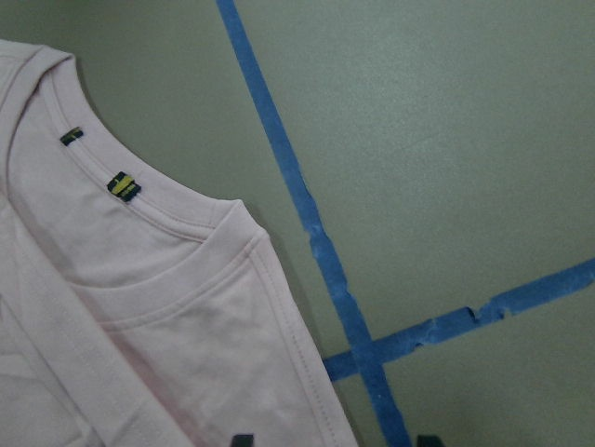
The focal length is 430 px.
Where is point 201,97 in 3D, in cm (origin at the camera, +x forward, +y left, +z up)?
(24.2, 5.5, 7.0)

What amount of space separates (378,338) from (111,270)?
0.433 ft

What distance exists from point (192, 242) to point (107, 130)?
0.090 metres

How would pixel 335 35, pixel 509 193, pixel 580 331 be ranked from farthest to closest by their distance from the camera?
pixel 335 35 > pixel 509 193 > pixel 580 331

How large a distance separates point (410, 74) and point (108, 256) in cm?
18.2

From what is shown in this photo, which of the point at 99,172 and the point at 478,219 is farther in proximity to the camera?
the point at 99,172

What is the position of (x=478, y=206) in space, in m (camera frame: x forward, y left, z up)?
(0.198, -0.083, 0.007)

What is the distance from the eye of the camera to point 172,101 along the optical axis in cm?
24.4

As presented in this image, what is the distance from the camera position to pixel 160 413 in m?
0.184

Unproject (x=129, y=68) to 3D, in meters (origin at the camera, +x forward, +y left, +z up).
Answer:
(0.257, 0.101, 0.092)

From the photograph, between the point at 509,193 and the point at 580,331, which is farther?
the point at 509,193

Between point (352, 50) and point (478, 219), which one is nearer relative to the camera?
point (478, 219)

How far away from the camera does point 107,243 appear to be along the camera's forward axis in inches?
8.56

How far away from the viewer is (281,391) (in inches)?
7.11

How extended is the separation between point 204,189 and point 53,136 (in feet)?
0.333

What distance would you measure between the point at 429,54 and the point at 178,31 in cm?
14.9

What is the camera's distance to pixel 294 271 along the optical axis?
7.85 inches

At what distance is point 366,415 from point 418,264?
6.8 cm

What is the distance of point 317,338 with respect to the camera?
188 millimetres

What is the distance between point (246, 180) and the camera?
219 millimetres

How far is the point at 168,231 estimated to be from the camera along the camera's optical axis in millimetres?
214

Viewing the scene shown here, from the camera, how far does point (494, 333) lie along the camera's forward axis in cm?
17.8

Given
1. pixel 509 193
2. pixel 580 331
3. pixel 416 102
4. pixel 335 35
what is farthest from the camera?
pixel 335 35
